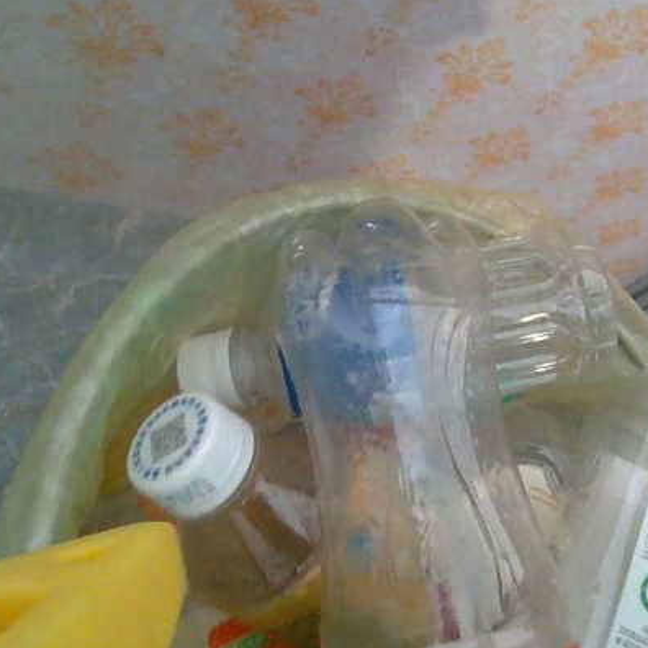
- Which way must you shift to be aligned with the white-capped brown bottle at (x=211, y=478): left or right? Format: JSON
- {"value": "left"}
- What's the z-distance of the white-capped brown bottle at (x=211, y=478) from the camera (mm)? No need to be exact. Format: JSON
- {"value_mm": 167}
